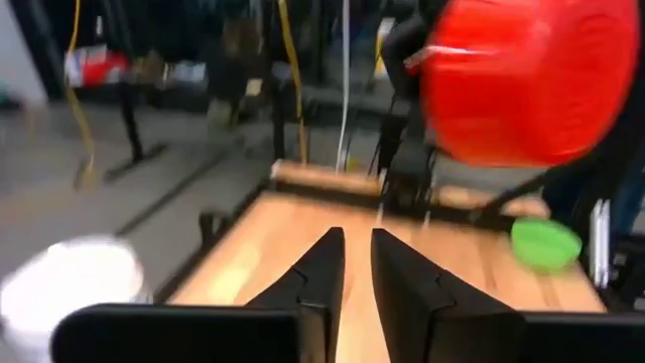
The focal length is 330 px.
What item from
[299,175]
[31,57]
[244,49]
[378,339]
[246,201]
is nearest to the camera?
[378,339]

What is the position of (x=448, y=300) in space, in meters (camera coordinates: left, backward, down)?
(-0.023, -0.060, 0.022)

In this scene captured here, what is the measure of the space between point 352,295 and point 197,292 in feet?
0.882

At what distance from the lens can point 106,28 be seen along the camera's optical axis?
346.1cm

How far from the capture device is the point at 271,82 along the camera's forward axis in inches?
90.10

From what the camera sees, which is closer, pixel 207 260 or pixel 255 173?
pixel 207 260

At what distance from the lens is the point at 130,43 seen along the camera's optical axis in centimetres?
353.2

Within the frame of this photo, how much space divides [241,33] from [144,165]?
1480 millimetres

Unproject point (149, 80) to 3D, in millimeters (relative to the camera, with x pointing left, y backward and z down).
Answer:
(1209, -2228, -722)

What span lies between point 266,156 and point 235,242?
254.1cm

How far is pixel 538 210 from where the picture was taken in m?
0.797

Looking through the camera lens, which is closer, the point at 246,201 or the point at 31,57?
the point at 246,201

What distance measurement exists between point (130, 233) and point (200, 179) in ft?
2.500

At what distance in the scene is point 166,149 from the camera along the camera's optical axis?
3222mm

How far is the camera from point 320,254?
8.2 cm

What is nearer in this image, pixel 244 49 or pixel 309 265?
pixel 309 265

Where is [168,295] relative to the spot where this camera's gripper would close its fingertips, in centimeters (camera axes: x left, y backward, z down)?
(27.2, -43.3, 16.6)

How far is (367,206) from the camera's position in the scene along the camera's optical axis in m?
0.808

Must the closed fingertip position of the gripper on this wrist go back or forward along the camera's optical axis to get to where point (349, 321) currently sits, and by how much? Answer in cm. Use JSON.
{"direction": "forward", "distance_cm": 41.3}

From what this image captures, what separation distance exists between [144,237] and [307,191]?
165.4 centimetres

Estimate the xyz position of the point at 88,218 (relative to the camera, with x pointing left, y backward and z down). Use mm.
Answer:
(1620, -2206, 225)

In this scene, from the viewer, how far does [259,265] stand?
627 millimetres

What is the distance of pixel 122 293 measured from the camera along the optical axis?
12.13 inches

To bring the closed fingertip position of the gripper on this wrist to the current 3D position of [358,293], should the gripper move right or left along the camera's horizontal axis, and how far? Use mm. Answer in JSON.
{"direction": "right", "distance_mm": 47}

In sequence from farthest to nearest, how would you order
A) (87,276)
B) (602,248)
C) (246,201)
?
(246,201)
(602,248)
(87,276)

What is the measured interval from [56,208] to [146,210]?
0.641 meters

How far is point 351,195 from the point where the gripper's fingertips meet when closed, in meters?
0.731
